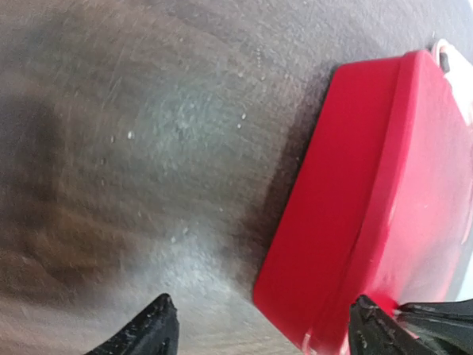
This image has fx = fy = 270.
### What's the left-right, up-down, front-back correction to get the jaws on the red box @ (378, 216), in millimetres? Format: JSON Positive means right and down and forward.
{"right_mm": 51, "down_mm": -24, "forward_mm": 30}

